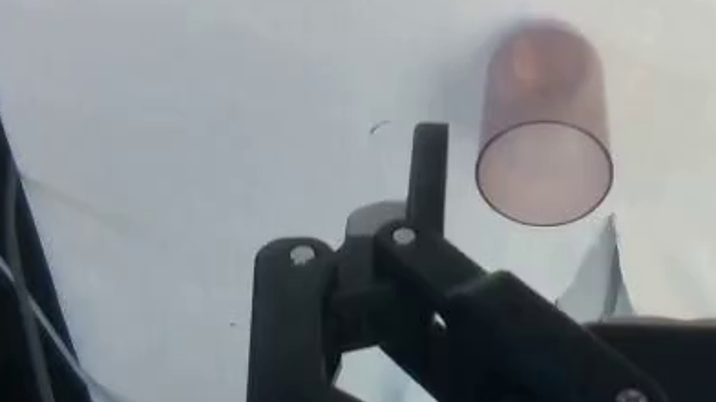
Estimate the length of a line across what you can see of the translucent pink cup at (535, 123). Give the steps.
Real span: about 6.2 cm
Edge pixels: (481, 123), (607, 123)
Apparent span = 607 - 481 = 126 px
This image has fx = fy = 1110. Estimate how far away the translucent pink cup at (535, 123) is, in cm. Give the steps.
Distance = focal length * real span / apparent span = 1110 * 6.2 / 126 = 54.6 cm
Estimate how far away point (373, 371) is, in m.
0.805
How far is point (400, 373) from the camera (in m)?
0.803
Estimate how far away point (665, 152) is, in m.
0.650
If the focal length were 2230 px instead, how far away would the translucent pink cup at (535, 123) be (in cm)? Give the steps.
Distance = focal length * real span / apparent span = 2230 * 6.2 / 126 = 109.7 cm
